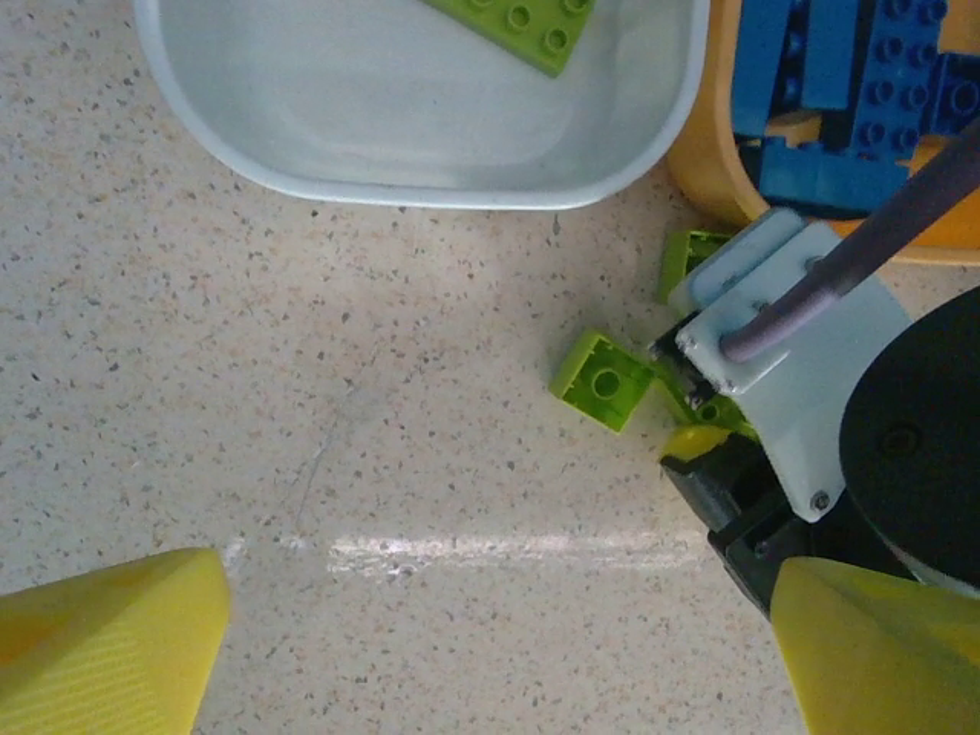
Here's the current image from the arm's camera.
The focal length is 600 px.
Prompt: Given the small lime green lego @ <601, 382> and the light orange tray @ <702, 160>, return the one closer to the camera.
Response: the light orange tray

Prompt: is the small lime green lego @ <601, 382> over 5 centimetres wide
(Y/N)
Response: N

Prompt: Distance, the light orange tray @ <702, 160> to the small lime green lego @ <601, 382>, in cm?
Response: about 9 centimetres

